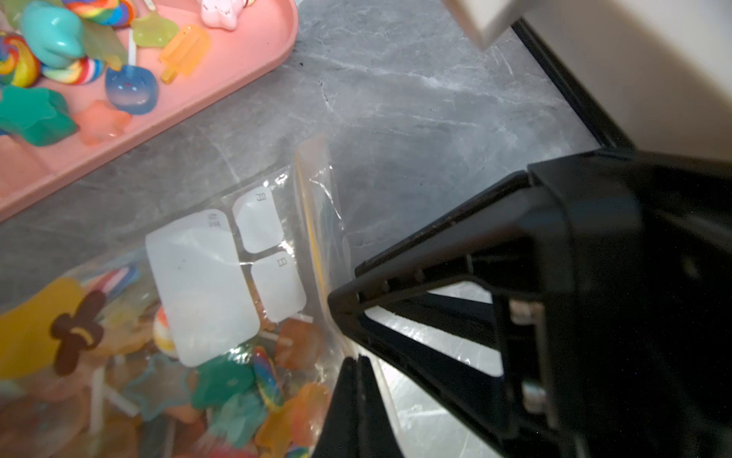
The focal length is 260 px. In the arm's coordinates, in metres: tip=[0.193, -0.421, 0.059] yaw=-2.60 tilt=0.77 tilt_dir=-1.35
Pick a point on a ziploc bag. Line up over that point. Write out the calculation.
Ziploc bag: at (176, 350)
Spot straight below the gripper: (336, 350)
Gap right in the image ≈ -0.062 m
Gap up in the image ≈ 0.008 m
Image right, in the arm's axes = (cos(yaw), sin(yaw)) = (cos(-2.60), sin(-2.60)) = (-0.857, -0.516)
Image up, in the arm's axes = (-sin(yaw), cos(yaw)) = (0.516, -0.857)
Move = gap right × image right + gap up × image up = -0.062 × (-0.857, -0.516) + 0.008 × (0.516, -0.857) = (0.057, 0.025) m
Goal = tip + move = (0.193, -0.421) + (0.057, 0.025) = (0.250, -0.396) m
Distance to move = √(0.057² + 0.025²) = 0.062 m
Already lined up (within 0.02 m)? 0.062 ≥ 0.02, so no
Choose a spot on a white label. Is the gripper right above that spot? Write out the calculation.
White label: at (275, 275)
Spot straight below the gripper: (336, 350)
Gap right in the image ≈ -0.032 m
Gap up in the image ≈ 0.033 m
Image right, in the arm's axes = (cos(yaw), sin(yaw)) = (cos(-2.60), sin(-2.60)) = (-0.857, -0.516)
Image up, in the arm's axes = (-sin(yaw), cos(yaw)) = (0.516, -0.857)
Move = gap right × image right + gap up × image up = -0.032 × (-0.857, -0.516) + 0.033 × (0.516, -0.857) = (0.044, -0.012) m
Goal = tip + move = (0.193, -0.421) + (0.044, -0.012) = (0.237, -0.433) m
Distance to move = √(0.044² + (-0.012)²) = 0.046 m
Lined up (within 0.02 m)? 0.046 ≥ 0.02, so no
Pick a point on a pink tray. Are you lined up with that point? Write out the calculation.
Pink tray: at (248, 51)
Spot straight below the gripper: (336, 350)
Gap right in the image ≈ -0.055 m
Gap up in the image ≈ 0.152 m
Image right, in the arm's axes = (cos(yaw), sin(yaw)) = (cos(-2.60), sin(-2.60)) = (-0.857, -0.516)
Image up, in the arm's axes = (-sin(yaw), cos(yaw)) = (0.516, -0.857)
Move = gap right × image right + gap up × image up = -0.055 × (-0.857, -0.516) + 0.152 × (0.516, -0.857) = (0.126, -0.102) m
Goal = tip + move = (0.193, -0.421) + (0.126, -0.102) = (0.319, -0.523) m
Distance to move = √(0.126² + (-0.102)²) = 0.162 m
Lined up (within 0.02 m)? 0.162 ≥ 0.02, so no
